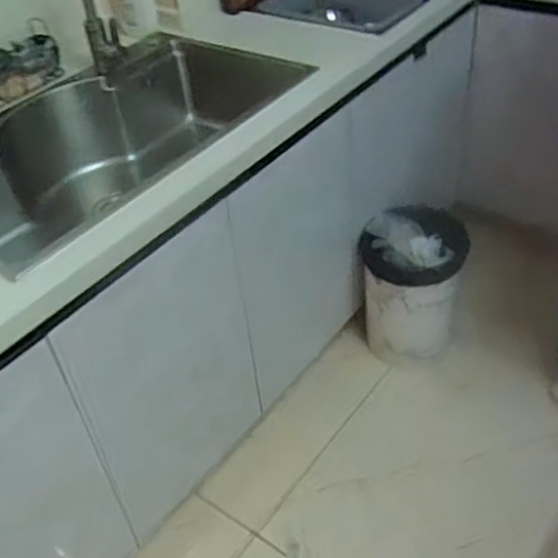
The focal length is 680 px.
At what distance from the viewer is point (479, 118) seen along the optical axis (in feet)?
6.604

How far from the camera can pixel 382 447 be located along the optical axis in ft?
5.350

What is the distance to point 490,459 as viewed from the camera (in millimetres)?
1606

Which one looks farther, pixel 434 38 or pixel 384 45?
pixel 434 38

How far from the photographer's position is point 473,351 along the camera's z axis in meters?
1.745

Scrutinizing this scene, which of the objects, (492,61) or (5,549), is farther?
(492,61)

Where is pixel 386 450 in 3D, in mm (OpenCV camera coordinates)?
(255, 408, 1628)

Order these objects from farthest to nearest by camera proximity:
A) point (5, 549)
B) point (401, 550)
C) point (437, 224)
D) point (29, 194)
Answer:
point (437, 224), point (401, 550), point (29, 194), point (5, 549)

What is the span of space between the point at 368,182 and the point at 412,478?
2.319 feet

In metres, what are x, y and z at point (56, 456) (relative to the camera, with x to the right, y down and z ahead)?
(-0.362, 0.290, 1.113)

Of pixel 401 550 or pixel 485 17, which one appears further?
pixel 485 17

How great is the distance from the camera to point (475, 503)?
1.557 metres

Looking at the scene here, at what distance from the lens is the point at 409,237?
169.1cm

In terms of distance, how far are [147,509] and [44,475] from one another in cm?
38.5

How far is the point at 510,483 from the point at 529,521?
89 mm

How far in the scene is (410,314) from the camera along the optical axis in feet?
5.532

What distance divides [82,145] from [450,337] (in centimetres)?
100.5

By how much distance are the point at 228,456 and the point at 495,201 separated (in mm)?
1175

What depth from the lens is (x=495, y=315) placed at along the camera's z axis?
90.52 inches

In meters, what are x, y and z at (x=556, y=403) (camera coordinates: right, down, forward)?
(0.694, 0.311, 1.713)

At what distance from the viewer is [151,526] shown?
57.02 inches

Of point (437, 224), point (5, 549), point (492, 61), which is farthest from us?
point (492, 61)

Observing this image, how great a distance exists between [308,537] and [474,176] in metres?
1.202
